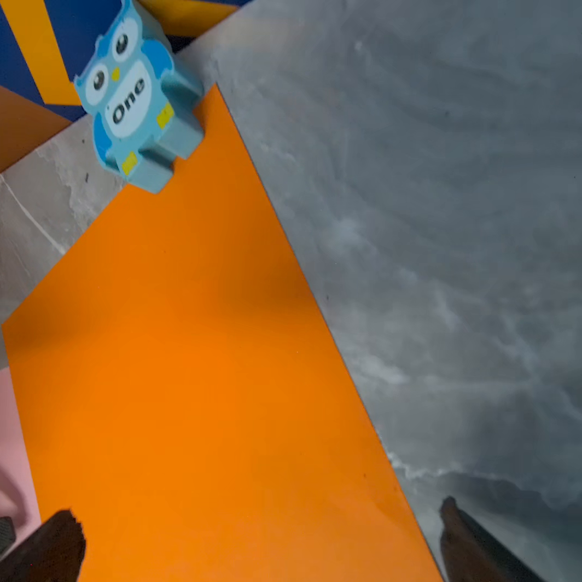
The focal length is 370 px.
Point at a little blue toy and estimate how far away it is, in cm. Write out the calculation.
Position in the image: (140, 94)
Endpoints: (102, 163), (172, 54)
Size in pixels = √((172 − 102)² + (163 − 54)²) = 130 px
Physical size ≈ 5.4 cm
Depth = focal length × physical size / size in pixels = 370 × 5.4 / 130 = 15.4 cm
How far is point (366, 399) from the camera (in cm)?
12.3
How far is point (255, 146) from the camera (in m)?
0.148
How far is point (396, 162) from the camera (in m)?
0.120
